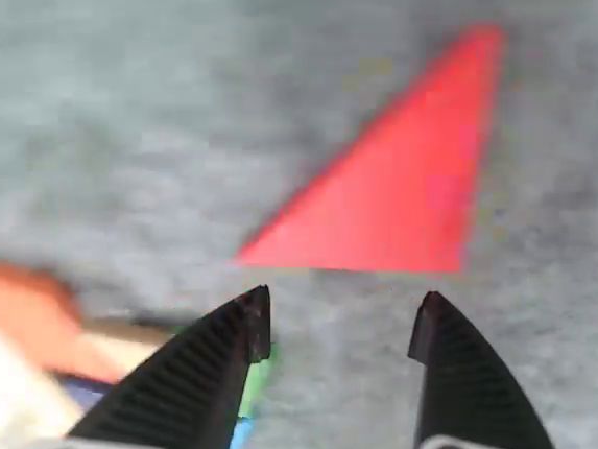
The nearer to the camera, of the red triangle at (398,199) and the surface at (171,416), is the surface at (171,416).
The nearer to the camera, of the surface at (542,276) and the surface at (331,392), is the surface at (542,276).
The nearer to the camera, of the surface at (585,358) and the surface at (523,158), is the surface at (523,158).
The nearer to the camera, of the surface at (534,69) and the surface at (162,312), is the surface at (534,69).
